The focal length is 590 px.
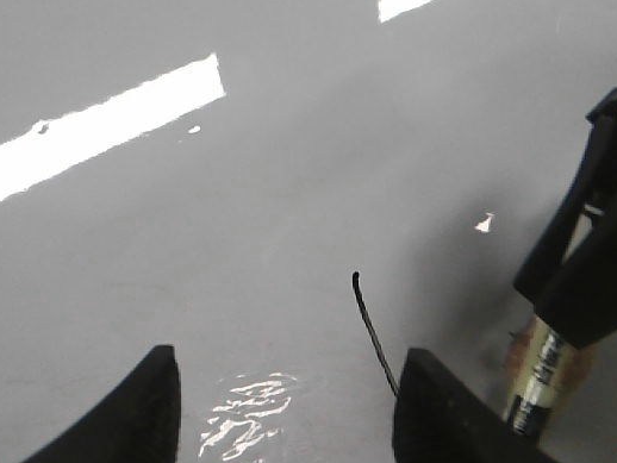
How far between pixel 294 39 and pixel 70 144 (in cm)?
12.1

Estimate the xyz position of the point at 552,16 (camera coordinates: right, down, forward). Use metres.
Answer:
(0.150, -0.133, 0.369)

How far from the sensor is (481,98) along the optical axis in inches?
12.73

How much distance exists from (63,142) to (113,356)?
0.284 feet

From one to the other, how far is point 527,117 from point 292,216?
159 millimetres

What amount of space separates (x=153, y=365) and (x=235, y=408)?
12.7 cm

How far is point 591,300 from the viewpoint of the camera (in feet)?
0.697

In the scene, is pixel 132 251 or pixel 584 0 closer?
pixel 132 251

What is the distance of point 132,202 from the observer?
0.231 m

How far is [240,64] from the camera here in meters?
0.272

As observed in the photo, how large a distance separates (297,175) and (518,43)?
0.176 meters

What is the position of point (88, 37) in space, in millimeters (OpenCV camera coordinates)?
(-94, -83, 247)

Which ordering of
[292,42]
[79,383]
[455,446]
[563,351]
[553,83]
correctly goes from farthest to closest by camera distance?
[553,83]
[292,42]
[563,351]
[79,383]
[455,446]

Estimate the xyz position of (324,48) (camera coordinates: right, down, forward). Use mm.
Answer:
(8, -92, 294)

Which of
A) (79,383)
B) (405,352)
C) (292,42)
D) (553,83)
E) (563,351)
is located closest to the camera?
(79,383)

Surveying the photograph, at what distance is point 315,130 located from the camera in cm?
27.5

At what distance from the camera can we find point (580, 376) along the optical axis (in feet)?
0.782

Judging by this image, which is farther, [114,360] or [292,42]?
[292,42]

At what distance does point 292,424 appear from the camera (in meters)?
0.224

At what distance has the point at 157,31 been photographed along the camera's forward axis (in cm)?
26.2

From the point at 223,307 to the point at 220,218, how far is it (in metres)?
0.038

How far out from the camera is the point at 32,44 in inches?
9.27

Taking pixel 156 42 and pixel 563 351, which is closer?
pixel 563 351
